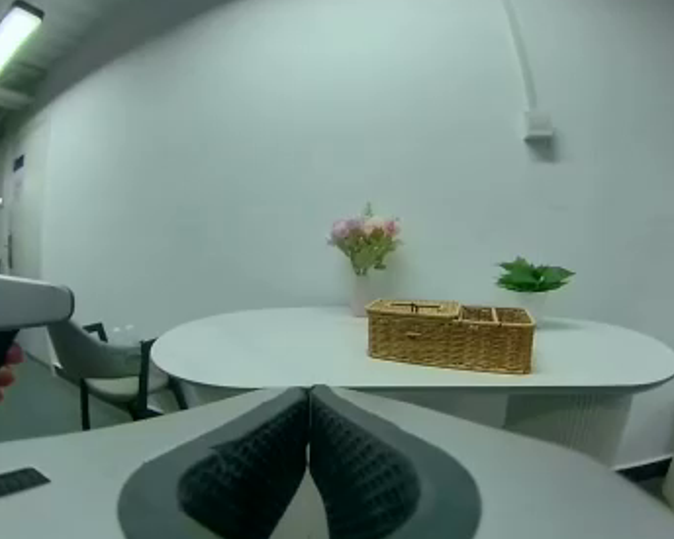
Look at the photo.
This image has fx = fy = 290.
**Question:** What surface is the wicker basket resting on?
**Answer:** It is resting on a white table with rounded ends.

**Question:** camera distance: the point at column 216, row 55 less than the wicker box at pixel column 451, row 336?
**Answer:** no

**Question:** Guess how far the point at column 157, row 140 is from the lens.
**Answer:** 1.315 metres

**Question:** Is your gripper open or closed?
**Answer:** My gripper is closed, with its two fingers touching.

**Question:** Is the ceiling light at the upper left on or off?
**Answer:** It is on.

